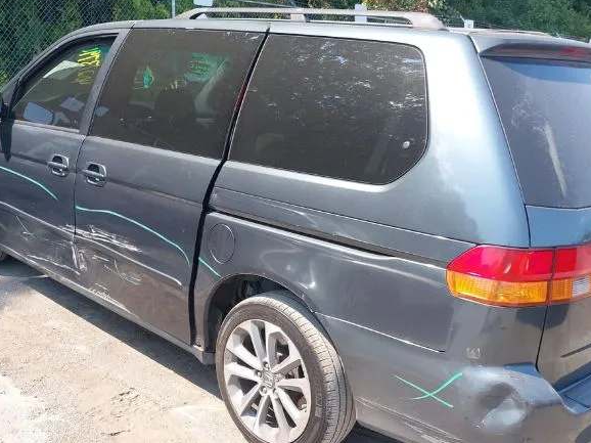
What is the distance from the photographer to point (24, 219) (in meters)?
4.36

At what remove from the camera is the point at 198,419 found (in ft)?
10.9

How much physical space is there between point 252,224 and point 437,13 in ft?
66.2

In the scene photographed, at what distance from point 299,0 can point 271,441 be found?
1458cm

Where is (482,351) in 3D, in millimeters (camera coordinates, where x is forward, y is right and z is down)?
(2343, 641, 446)

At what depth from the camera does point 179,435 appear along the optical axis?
3.20 m

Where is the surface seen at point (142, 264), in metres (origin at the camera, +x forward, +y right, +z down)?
(3.51, -0.80, 0.22)

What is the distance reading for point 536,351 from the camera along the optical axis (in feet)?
7.79

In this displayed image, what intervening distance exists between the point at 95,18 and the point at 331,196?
986cm

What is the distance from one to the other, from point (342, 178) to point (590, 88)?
1138mm

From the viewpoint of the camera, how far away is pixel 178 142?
11.1 feet

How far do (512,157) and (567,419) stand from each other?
950 mm

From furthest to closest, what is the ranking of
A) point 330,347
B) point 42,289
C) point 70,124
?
point 42,289
point 70,124
point 330,347

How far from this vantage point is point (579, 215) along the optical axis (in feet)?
7.92

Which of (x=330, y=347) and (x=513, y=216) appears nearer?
(x=513, y=216)

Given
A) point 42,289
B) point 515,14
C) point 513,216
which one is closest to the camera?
point 513,216

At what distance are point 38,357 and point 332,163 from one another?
7.22ft

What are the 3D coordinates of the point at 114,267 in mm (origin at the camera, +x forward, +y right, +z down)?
(3711, -1003, 254)

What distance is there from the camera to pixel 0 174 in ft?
14.8

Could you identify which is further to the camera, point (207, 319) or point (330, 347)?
point (207, 319)

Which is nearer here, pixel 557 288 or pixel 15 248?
pixel 557 288

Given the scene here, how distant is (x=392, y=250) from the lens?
2.50 metres

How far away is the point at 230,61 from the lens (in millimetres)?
3288
